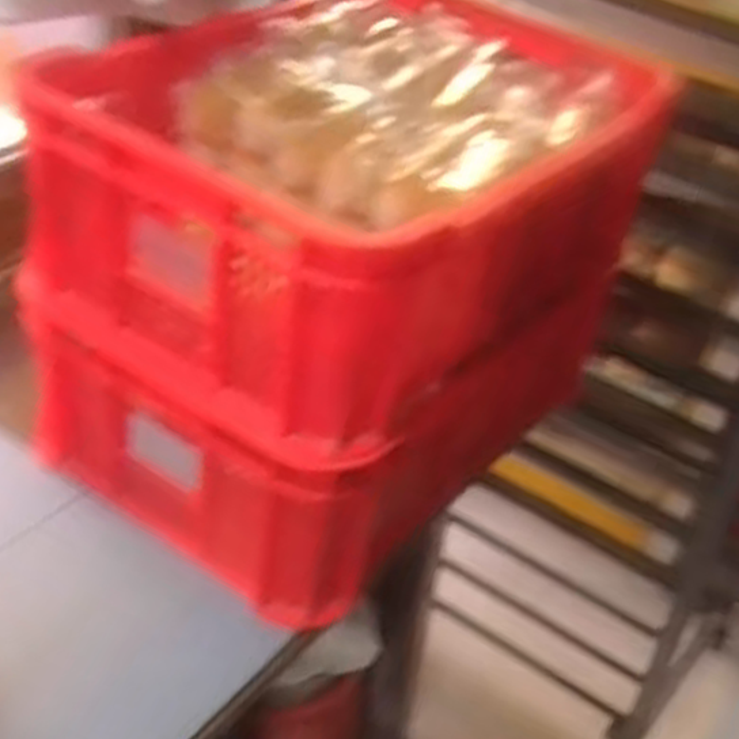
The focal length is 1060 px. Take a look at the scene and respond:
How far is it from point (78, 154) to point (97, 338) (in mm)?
154

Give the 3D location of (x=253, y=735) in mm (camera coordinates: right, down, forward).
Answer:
(-150, 472, 1361)

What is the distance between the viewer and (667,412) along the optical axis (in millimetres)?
1754

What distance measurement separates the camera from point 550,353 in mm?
1027

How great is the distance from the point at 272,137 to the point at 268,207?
0.084m

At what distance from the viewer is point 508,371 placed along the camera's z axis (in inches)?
37.79

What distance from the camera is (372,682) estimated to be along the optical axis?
1.521m

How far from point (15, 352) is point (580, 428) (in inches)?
43.84

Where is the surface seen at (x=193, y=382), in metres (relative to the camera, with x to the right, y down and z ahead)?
(-0.132, 0.010, 0.799)

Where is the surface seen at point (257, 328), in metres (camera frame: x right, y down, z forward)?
(-0.078, -0.029, 0.740)

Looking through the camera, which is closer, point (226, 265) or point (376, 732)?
point (226, 265)

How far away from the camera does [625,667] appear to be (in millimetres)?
1899

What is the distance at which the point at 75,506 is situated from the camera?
3.073 ft

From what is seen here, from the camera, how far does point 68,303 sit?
0.837 metres

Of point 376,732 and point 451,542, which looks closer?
point 376,732

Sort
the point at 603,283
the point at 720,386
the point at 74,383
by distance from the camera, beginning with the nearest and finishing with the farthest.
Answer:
the point at 74,383
the point at 603,283
the point at 720,386

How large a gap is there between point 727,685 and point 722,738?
0.094m

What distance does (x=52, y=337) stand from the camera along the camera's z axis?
0.856 m

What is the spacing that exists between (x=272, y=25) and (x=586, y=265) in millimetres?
357

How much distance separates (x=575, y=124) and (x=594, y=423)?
104.4 centimetres

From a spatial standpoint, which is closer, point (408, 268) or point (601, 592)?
point (408, 268)

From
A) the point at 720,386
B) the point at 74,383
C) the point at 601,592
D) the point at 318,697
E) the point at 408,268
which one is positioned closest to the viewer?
the point at 408,268

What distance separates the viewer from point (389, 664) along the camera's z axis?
1525mm
